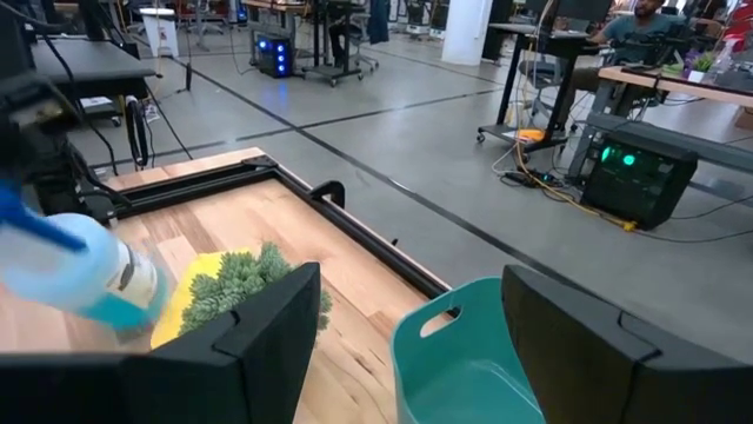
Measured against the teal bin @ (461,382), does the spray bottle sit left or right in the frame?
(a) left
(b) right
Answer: a
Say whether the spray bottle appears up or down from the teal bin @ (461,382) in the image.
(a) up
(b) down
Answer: a
